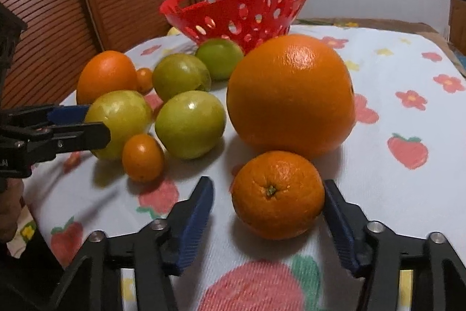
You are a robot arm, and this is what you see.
If motion from the tiny orange located at (143, 157)'s position to the large orange located at (291, 96)'s position continued one more equal step, would it end up to the right or left of the large orange located at (291, 96)?
right
Which side edge of the image is the tiny orange located at (143, 157) not nearer to than the large orange located at (291, 96), left or right?
right
Ranked by vertical place in the image, with rank 1 nearest the top edge, which of the large orange located at (291, 96) or the small mandarin located at (278, 195) has the lower-numbered rank?
the large orange
